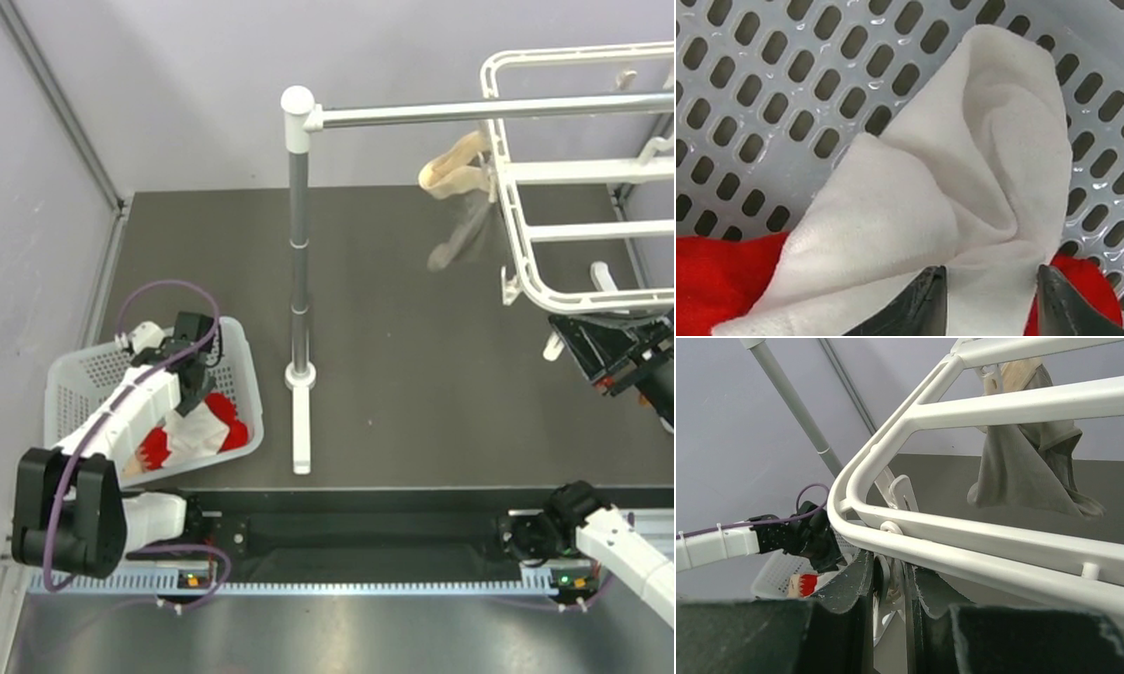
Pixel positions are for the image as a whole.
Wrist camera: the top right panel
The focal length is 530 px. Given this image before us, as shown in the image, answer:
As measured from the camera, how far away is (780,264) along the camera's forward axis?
15.1 cm

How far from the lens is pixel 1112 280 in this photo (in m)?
0.17

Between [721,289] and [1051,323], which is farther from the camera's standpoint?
[721,289]

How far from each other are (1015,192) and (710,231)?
10.5 cm

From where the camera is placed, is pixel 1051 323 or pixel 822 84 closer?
pixel 1051 323

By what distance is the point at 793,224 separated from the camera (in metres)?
0.18

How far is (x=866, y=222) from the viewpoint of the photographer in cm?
14.3

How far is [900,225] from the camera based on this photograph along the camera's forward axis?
0.466 feet

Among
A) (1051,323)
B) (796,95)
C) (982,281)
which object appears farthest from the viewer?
(796,95)

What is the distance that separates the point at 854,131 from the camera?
0.17 meters

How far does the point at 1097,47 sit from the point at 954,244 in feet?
0.24

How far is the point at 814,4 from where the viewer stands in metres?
0.17

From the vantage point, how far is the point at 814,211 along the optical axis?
15.0cm

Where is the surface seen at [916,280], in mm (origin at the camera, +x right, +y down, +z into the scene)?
(4, 28, 131)

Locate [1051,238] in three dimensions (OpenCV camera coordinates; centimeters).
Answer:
(4.4, 2.0, 14.9)

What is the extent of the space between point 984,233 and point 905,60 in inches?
2.36

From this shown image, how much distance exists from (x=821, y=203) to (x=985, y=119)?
0.168 feet

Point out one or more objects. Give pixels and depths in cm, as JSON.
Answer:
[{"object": "white sock", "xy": [980, 184], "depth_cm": 14.6}]
